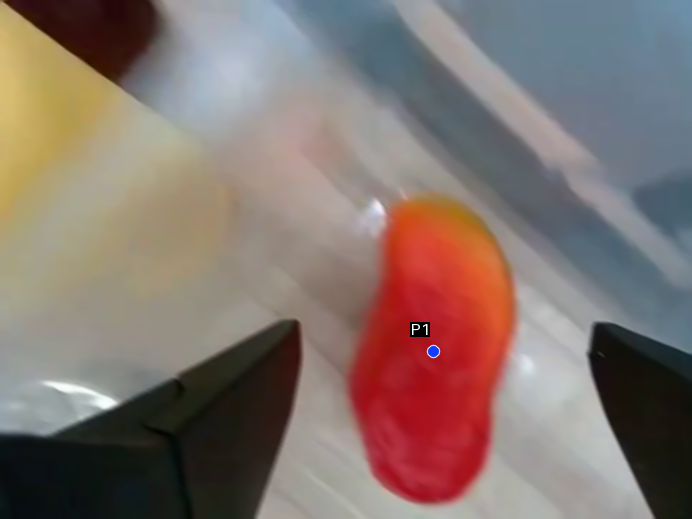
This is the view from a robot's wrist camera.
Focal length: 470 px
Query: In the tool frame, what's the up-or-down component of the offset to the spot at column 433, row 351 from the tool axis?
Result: Offset is 1.8 inches down.
